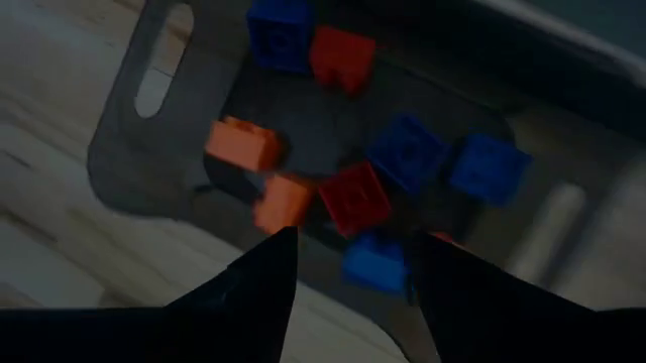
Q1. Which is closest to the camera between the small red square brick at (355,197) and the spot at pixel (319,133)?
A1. the small red square brick at (355,197)

